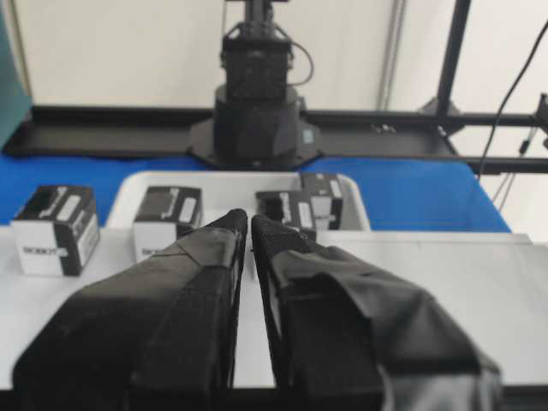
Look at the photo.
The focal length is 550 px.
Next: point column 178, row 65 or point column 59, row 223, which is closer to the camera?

point column 59, row 223

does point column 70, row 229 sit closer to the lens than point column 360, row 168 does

yes

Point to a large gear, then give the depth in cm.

This photo doesn't show any large gear.

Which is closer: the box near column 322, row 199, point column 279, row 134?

the box near column 322, row 199

